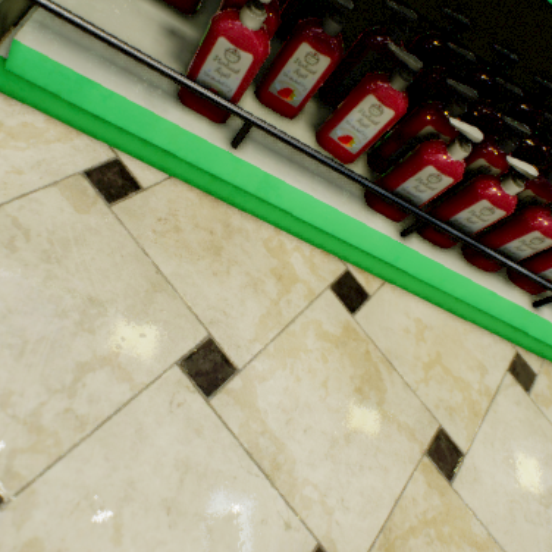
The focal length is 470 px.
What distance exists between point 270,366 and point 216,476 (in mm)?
245

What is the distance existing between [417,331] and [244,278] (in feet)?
1.69

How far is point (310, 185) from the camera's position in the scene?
106 centimetres

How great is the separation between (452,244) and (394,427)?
0.47 m

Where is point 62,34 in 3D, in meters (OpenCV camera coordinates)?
(-0.42, -0.47, 0.89)

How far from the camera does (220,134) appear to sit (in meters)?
0.99

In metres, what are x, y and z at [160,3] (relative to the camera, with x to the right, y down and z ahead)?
(-0.27, -0.63, 1.06)

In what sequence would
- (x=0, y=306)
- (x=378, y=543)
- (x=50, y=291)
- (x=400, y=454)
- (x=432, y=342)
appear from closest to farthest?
(x=0, y=306)
(x=50, y=291)
(x=378, y=543)
(x=400, y=454)
(x=432, y=342)

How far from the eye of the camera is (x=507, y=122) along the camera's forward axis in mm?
1054

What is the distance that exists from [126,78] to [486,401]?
3.91ft

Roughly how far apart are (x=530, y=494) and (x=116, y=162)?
130cm

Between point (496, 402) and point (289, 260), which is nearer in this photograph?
point (289, 260)

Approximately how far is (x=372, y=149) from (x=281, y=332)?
53 cm

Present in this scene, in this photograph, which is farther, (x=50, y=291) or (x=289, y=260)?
(x=289, y=260)

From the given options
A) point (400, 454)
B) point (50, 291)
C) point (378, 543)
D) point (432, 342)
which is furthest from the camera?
point (432, 342)

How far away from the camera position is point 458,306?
4.36 feet

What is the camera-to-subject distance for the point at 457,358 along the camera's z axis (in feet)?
4.28

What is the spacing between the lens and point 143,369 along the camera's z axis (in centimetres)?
87

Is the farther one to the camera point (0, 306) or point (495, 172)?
point (495, 172)

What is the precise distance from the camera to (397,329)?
123 centimetres

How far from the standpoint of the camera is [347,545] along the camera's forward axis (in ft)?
3.07

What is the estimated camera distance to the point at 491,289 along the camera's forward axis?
1.25 meters

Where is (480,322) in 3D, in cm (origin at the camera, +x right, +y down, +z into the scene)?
(59, 13, 138)
